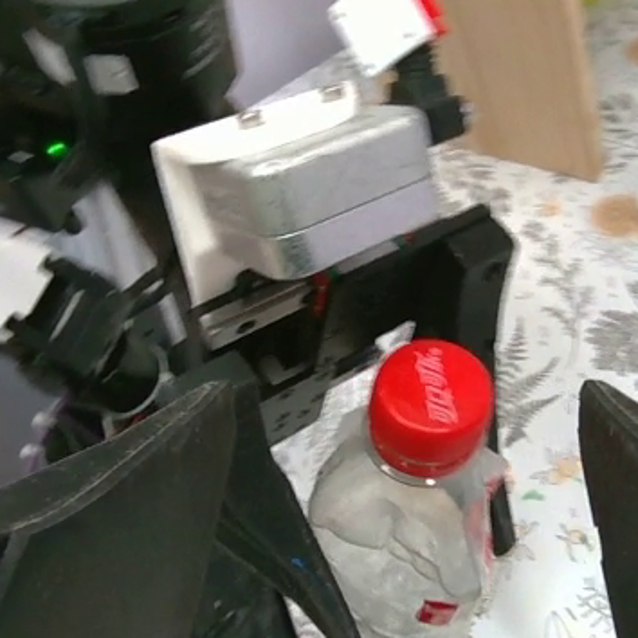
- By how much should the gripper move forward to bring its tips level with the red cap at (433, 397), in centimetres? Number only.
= 0.9
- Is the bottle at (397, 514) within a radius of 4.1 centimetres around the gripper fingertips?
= No
